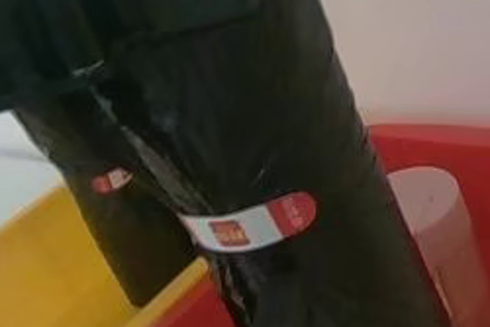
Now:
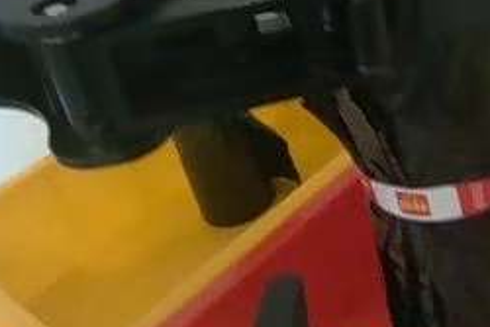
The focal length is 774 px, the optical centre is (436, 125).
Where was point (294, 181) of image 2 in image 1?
hidden
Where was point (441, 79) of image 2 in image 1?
[204, 86]
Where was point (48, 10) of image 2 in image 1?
out of view
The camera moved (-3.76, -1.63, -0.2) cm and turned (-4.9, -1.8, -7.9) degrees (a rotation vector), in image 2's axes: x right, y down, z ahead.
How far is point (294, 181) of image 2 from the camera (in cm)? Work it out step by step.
Same point in image 1: hidden, so can't triangulate
Estimated depth: about 48.1 cm
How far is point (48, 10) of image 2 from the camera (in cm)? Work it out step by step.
Same point in image 1: out of view, so can't triangulate
Estimated depth: about 12.1 cm
